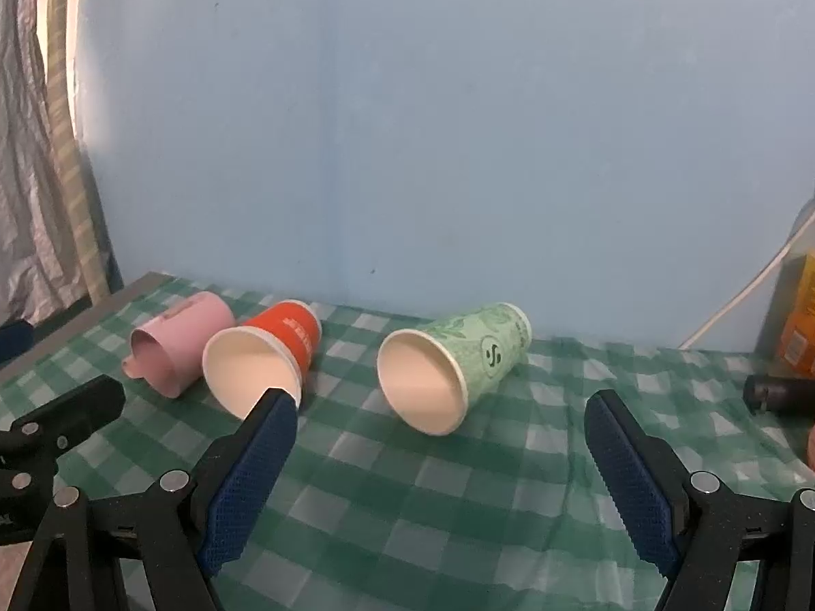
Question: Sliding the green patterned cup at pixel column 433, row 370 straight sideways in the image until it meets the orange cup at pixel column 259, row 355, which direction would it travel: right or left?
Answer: Left

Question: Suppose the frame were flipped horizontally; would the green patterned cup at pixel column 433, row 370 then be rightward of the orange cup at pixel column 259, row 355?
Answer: No

